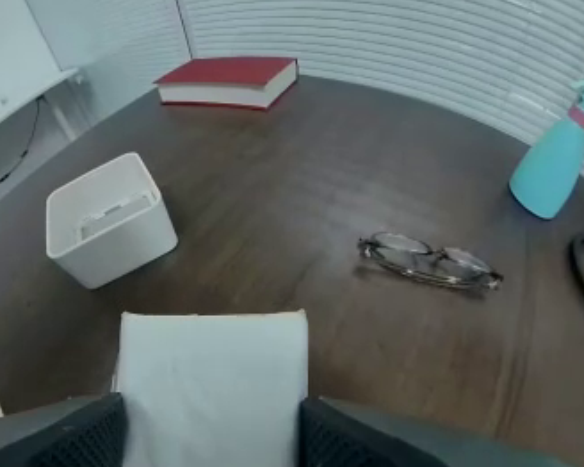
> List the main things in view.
Book, white container, glasses, turquoise bottle, white block, table, blinds
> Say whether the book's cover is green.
No, it's red.
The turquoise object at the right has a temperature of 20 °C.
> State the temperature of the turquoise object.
20 °C
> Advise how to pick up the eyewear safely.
Grip it gently by the frame and avoid pressing on or touching the lenses.
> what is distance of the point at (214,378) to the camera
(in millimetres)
78
